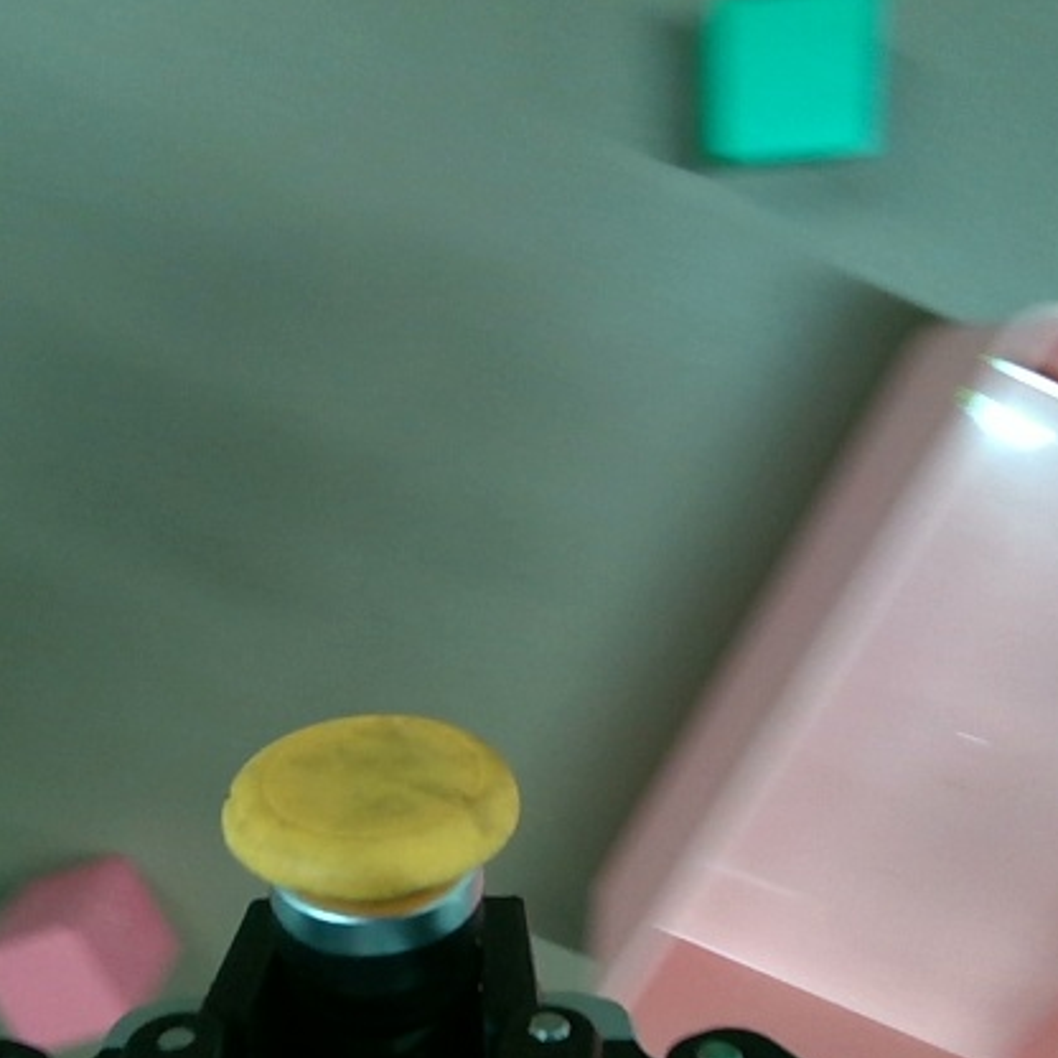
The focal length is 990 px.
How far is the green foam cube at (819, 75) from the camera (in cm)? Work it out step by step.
Actual span ≈ 5.6 cm
Opposite edges: (703, 75), (883, 75)
Apparent span = 883 - 703 = 180 px
Distance = focal length · actual span / apparent span = 990 · 5.6 / 180 = 30.8 cm
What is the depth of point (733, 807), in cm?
34.8
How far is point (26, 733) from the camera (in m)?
0.483
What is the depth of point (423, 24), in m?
0.365
